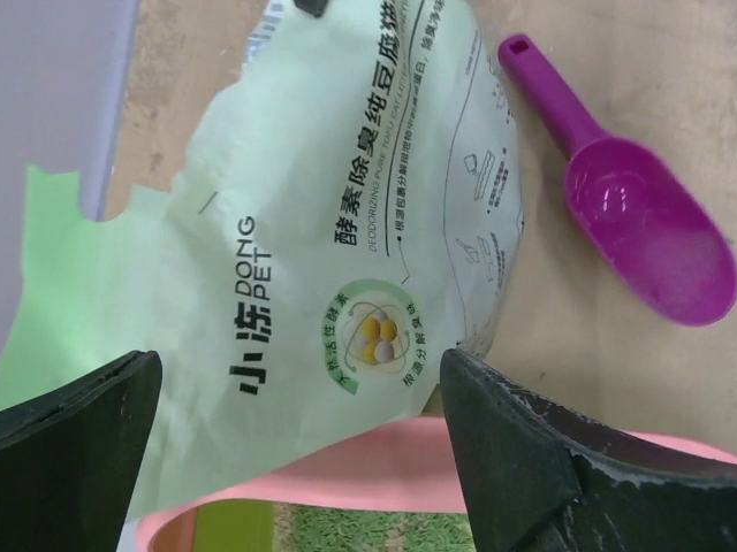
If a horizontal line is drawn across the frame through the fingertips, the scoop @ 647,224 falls above it.
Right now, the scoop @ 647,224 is 26.0 centimeters from the gripper tips.
